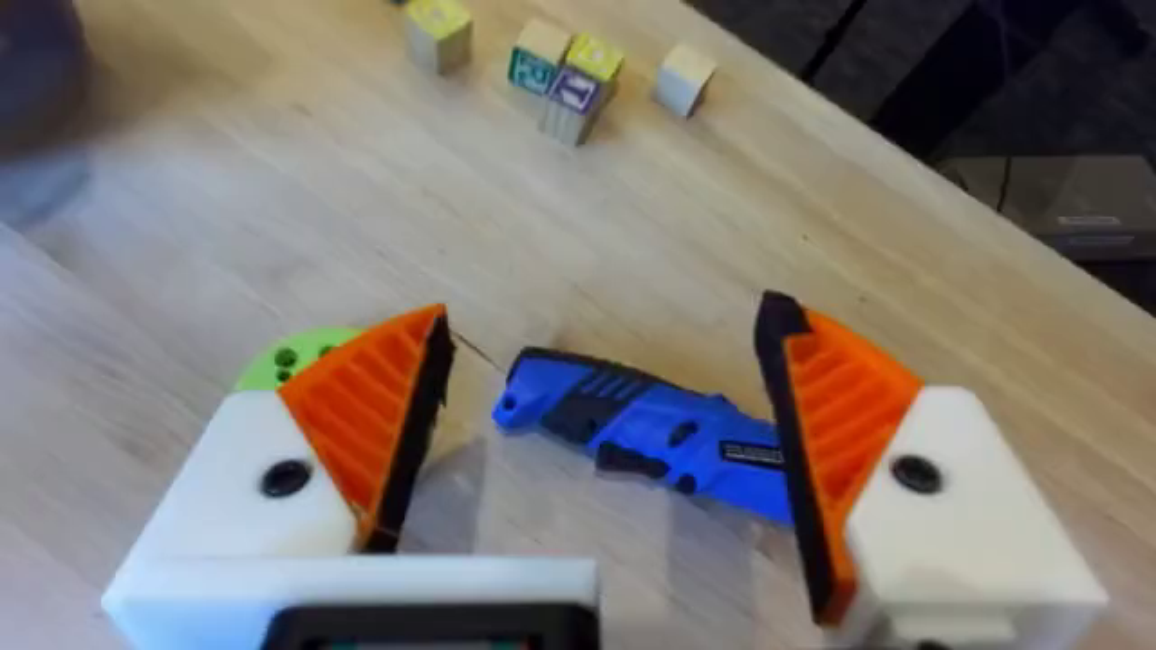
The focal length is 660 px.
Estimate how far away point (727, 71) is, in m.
0.478
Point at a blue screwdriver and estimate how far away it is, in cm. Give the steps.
Location: (643, 430)
Edge pixels: (640, 476), (668, 383)
Span in the image = √((668 - 640)² + (476 - 383)²) = 97 px
True span ≈ 4.6 cm
Depth = focal length × true span / span in the image = 660 × 4.6 / 97 = 31.3 cm
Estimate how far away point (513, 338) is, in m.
0.355
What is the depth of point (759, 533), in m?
0.339
